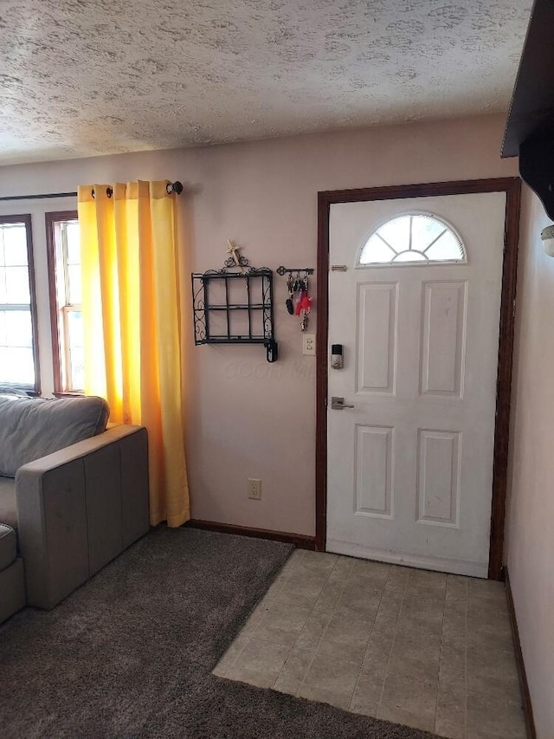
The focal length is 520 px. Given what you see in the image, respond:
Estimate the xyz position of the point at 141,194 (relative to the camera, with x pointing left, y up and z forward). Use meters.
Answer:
(0.79, 1.02, 3.02)

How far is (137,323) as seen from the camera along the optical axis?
3.13 metres

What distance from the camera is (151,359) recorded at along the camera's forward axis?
313cm

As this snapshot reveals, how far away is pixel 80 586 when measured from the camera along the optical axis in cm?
260

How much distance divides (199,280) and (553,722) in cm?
257

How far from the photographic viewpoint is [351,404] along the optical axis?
2859mm

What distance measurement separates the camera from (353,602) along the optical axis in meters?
2.52

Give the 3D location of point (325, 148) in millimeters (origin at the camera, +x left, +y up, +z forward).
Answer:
(-257, 1180, 2771)

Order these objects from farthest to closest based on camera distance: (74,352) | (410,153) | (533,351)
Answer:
(74,352), (410,153), (533,351)

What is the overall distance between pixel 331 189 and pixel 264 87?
74 cm

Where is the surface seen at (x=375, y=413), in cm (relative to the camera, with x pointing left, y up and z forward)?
(-53, -24, 282)

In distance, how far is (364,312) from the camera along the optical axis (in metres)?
2.77

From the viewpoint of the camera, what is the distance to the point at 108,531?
280 cm

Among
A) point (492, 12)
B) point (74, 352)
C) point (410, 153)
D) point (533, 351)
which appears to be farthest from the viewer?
point (74, 352)

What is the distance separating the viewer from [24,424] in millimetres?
2988

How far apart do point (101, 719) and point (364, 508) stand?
5.32ft

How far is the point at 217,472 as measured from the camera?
3211 millimetres

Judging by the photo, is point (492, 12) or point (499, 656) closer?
point (492, 12)

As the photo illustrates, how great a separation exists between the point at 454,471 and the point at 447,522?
282mm

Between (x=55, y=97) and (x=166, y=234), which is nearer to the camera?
(x=55, y=97)

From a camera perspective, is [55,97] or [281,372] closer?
[55,97]

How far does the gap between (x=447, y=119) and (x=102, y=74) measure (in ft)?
5.29

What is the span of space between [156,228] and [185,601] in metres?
2.01
